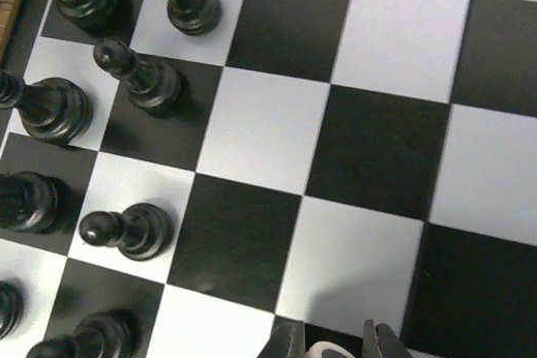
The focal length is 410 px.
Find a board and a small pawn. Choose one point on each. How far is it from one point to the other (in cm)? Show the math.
Board: at (413, 145), depth ≈ 10.5 cm
Small pawn: at (153, 81), depth ≈ 10.9 cm
Difference across the image ≈ 7.2 cm
Depth difference = 10.9 − 10.5 = 0.4 cm
Straight-line distance = √(difference across the image² + depth difference²) = √(7.2² + 0.4²) = 7.2 cm
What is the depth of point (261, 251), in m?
0.107
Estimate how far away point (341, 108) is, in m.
0.109
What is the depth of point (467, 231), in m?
0.100
